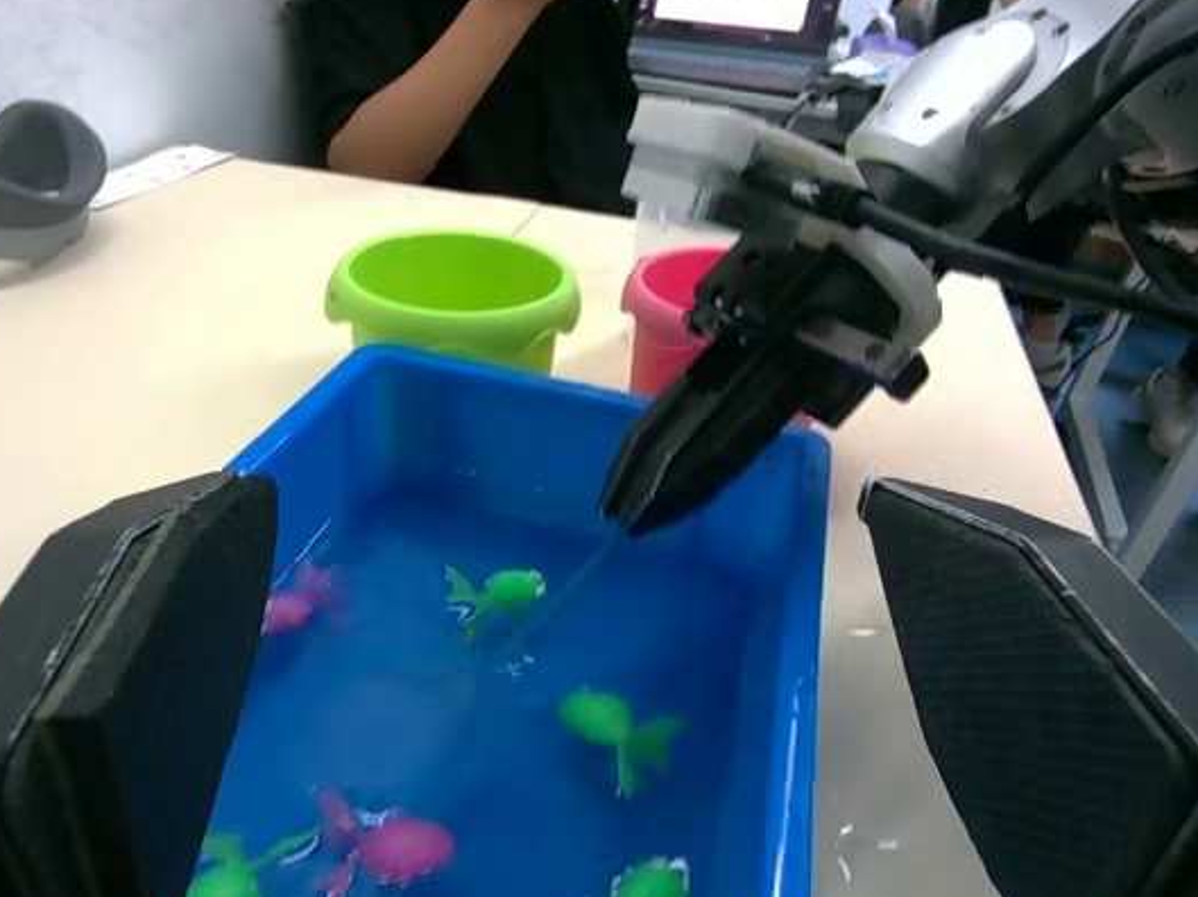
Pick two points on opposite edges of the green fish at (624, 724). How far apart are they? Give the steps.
Actual size ≈ 3.1 cm
Endpoints: (600, 694), (660, 770)
Size in the image = √((660 - 600)² + (770 - 694)²) = 97 px
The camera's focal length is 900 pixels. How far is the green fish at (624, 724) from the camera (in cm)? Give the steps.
Distance = focal length × actual size / size in the image = 900 × 3.1 / 97 = 28.8 cm
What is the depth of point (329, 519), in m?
0.36
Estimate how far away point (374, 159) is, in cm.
87.7
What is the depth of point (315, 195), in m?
0.82
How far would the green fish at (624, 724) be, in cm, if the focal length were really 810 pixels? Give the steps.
Distance = focal length × actual size / size in the image = 810 × 3.1 / 97 = 25.9 cm
